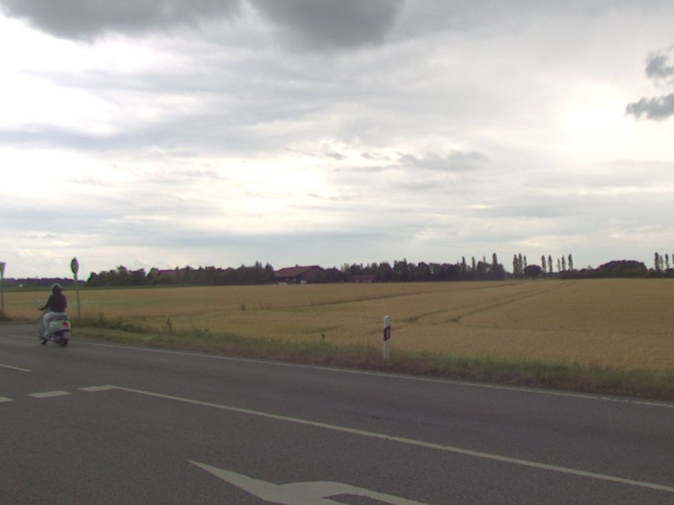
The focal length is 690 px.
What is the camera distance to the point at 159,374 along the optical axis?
12.8 m

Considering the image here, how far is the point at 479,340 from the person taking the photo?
2020 centimetres

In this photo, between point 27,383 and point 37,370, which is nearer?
point 27,383

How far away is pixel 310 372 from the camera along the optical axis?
12739 mm

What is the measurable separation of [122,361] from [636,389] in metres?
10.7

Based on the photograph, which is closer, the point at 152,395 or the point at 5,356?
the point at 152,395

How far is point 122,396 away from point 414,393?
4220 mm

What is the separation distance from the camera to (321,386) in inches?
423

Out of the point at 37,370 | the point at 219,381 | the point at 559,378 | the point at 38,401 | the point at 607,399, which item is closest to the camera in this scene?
the point at 607,399

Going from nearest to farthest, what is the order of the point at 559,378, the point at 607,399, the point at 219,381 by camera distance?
1. the point at 607,399
2. the point at 559,378
3. the point at 219,381

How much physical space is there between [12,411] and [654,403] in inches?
325

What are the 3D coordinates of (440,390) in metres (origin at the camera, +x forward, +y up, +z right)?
(10.18, -2.02, 1.56)

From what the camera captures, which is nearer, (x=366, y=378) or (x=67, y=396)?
(x=67, y=396)

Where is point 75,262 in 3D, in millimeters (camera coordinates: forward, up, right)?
(27954, -398, -10147)

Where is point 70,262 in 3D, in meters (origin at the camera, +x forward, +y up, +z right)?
(28.02, -0.40, -10.36)

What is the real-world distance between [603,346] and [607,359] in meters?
3.38

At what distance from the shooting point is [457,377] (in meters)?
11.6

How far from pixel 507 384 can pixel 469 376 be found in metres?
0.88

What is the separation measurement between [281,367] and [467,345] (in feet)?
22.4

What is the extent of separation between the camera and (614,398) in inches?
360

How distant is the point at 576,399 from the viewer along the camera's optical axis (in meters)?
9.05

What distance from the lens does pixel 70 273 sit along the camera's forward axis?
28098 mm

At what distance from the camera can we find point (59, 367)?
1421 cm
